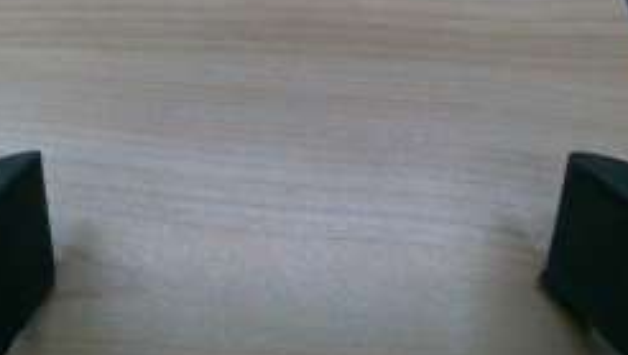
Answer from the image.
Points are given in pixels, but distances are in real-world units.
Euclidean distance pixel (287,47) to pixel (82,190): 54 mm
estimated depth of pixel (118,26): 121 mm
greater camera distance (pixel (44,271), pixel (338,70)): Pixel (338,70)
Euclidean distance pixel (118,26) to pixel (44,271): 60 mm
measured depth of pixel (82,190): 106 mm
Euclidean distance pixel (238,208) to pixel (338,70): 39 mm
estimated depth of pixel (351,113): 119 mm
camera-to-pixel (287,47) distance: 124 mm
